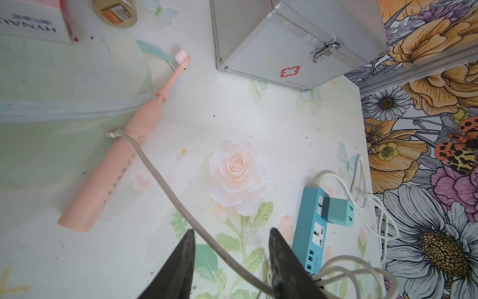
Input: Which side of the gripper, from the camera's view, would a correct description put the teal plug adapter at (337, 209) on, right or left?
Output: right
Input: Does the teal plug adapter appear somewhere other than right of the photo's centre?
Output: no
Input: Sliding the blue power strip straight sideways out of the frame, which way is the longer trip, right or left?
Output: left
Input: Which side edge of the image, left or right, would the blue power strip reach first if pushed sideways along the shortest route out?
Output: right
